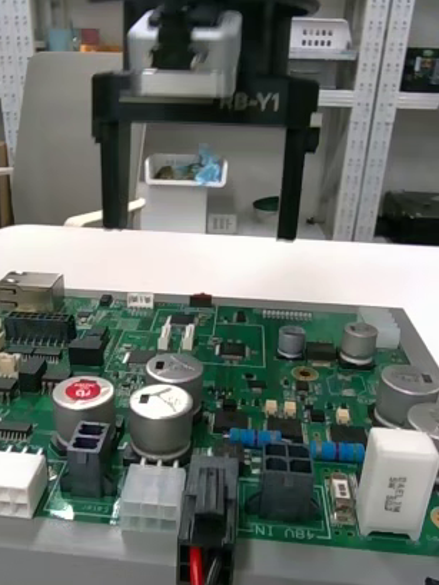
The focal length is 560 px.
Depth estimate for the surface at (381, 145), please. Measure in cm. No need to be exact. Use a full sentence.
The surface at (381, 145) appears at a camera distance of 255 cm.
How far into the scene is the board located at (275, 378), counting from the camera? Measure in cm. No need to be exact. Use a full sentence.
The distance from the camera to the board located at (275, 378) is 21 cm.
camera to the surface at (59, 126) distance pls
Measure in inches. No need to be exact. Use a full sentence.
Measured from the camera, the surface at (59, 126) is 54 in away.
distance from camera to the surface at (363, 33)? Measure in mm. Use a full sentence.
From the lens, the surface at (363, 33) is about 2400 mm away.
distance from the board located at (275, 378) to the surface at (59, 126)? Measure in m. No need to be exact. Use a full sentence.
distance from the board located at (275, 378) to the surface at (59, 126) is roughly 1.31 m
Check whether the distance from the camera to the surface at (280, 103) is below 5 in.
no
